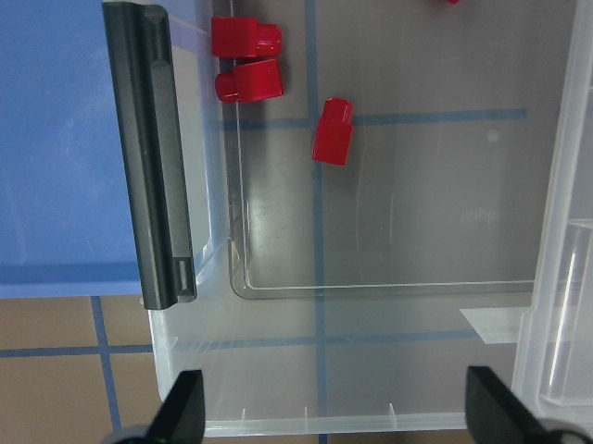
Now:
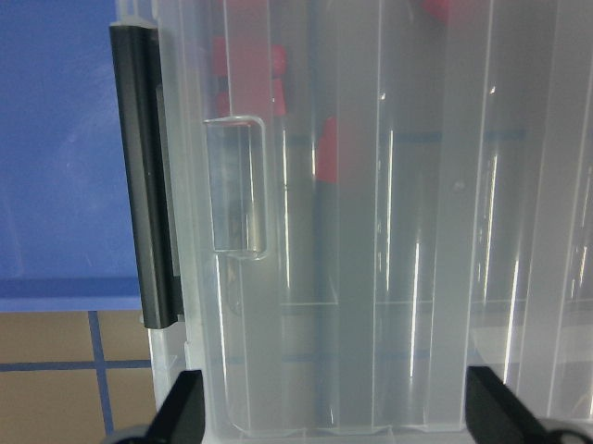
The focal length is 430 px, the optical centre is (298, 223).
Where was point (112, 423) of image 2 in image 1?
[117, 408]
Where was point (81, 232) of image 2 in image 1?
[81, 218]
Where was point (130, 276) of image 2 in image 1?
[131, 261]
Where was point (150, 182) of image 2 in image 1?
[147, 162]
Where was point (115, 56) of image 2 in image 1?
[108, 34]
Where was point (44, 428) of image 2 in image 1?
[51, 413]
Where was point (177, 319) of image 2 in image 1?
[177, 300]
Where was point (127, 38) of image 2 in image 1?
[120, 15]
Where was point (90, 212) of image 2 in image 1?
[90, 197]
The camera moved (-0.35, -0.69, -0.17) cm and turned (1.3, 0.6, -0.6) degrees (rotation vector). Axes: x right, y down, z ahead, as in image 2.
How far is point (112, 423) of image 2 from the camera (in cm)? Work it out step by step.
Same point in image 1: (117, 408)
Lens distortion: small
Without the rotation = (117, 408) rotated by (-1.3, -0.6, 0.6) degrees = (108, 419)
Parallax in x = 108 - 112 = -4 px, too small to triangulate
Depth by eye ~ 48.4 cm
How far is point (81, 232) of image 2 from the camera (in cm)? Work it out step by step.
Same point in image 1: (81, 218)
Lens distortion: small
Without the rotation = (81, 218) rotated by (-1.3, -0.6, 0.6) degrees = (75, 225)
Parallax in y = 225 - 232 = -7 px, too small to triangulate
Depth by eye ~ 42.8 cm
